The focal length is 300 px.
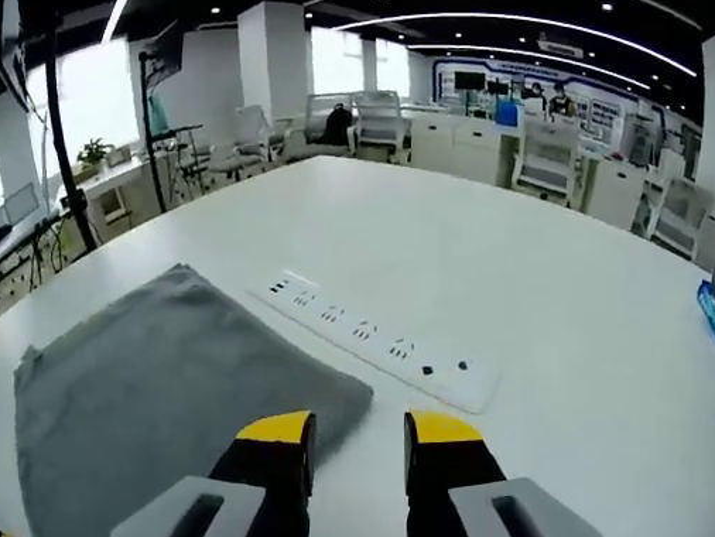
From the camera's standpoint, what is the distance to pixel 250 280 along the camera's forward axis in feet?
1.21

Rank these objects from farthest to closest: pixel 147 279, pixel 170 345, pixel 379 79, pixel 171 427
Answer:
pixel 379 79 > pixel 147 279 > pixel 170 345 > pixel 171 427

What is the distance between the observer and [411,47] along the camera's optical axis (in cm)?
579.7

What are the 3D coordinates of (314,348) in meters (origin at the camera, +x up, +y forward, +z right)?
(-0.075, 0.273, -0.040)

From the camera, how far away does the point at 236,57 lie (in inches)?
148.21

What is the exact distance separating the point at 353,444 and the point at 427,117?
2.61m

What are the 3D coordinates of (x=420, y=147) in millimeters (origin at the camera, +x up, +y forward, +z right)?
(1060, 2431, 551)

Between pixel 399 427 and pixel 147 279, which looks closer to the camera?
pixel 399 427

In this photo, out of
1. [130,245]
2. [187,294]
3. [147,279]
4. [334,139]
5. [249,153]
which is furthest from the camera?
[249,153]

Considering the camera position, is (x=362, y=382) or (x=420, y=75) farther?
(x=420, y=75)

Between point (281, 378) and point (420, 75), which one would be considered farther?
point (420, 75)

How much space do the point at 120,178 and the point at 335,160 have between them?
1634 mm

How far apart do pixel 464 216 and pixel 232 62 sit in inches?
202.75

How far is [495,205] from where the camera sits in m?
0.58

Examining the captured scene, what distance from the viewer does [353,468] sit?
0.17 metres

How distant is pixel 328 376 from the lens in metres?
0.24

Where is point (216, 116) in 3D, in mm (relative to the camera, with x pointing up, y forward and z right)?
(2452, 3947, -2216)

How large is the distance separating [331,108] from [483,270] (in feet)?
8.80

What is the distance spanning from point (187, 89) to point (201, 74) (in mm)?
352

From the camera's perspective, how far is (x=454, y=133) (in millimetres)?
2172

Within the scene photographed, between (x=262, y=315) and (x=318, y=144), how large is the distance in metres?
2.50

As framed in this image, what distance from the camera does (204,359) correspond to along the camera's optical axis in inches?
10.05

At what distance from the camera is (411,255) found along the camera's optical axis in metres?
0.41
